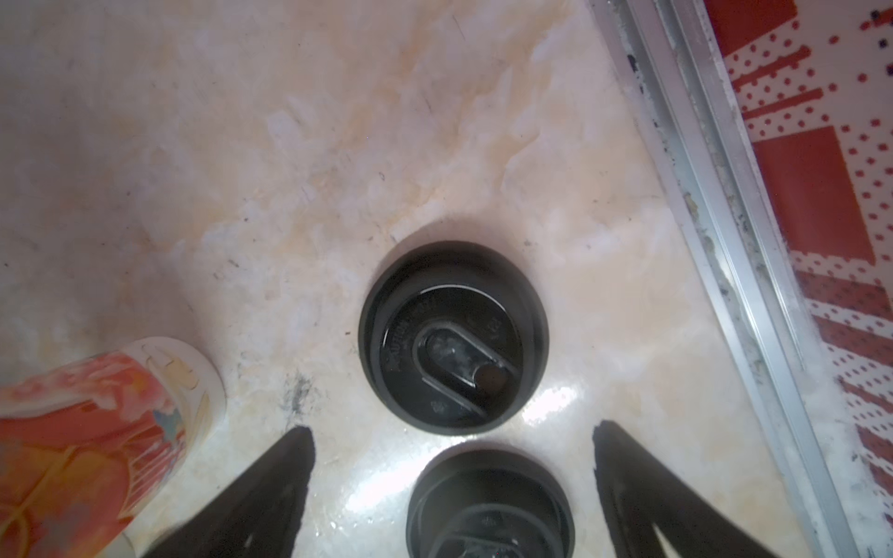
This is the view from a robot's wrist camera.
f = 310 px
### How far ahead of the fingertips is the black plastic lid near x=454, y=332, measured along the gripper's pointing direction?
4.9 centimeters

